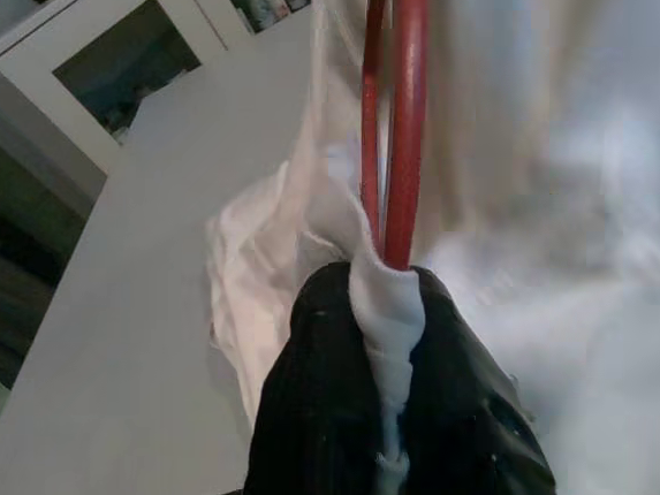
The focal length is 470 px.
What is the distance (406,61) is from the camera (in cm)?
6.1

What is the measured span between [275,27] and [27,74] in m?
0.457

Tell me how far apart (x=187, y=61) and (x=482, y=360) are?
1049 millimetres

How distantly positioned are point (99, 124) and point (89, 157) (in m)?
0.068

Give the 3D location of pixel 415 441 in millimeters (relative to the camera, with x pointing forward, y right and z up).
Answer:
(60, 11, -25)

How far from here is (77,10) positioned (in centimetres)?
83.5

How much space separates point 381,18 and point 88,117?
96.7cm

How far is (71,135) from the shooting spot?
91.1 centimetres

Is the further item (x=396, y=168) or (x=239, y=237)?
(x=239, y=237)

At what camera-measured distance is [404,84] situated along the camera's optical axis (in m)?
0.061

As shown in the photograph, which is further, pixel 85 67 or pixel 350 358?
pixel 85 67

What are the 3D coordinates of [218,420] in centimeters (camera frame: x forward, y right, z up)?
(28.1, -6.7, -10.5)

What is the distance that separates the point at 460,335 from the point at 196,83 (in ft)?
2.640

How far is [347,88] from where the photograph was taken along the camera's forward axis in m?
0.111

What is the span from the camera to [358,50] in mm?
108

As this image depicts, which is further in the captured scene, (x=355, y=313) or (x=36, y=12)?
(x=36, y=12)

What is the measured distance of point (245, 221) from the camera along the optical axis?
374mm

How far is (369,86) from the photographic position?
103 mm

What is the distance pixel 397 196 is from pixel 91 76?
1006 mm

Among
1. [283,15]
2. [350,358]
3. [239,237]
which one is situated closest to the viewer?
[350,358]

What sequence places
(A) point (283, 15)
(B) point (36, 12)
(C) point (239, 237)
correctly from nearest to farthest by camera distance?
(C) point (239, 237) < (B) point (36, 12) < (A) point (283, 15)

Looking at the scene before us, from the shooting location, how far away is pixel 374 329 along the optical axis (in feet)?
0.207

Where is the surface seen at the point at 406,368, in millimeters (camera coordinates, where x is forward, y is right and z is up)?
(62, 10, -16)
